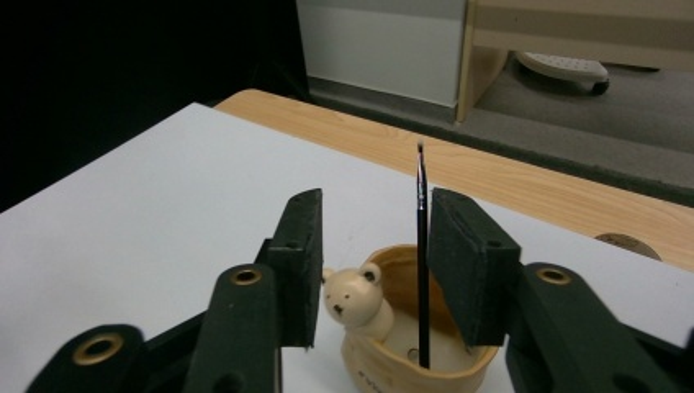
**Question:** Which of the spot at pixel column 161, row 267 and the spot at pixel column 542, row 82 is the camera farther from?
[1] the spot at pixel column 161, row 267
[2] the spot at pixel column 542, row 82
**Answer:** 2

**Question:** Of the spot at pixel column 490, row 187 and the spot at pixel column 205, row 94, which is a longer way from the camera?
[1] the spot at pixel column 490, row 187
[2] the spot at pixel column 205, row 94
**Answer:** 2

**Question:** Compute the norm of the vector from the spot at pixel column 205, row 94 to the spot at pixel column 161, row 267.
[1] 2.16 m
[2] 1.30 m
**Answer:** 2

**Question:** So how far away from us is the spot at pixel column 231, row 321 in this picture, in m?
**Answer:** 0.06 m

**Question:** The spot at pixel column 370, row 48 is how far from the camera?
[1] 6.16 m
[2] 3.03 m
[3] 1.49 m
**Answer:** 3

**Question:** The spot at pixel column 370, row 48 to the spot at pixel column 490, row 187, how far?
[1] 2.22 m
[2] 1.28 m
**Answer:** 2

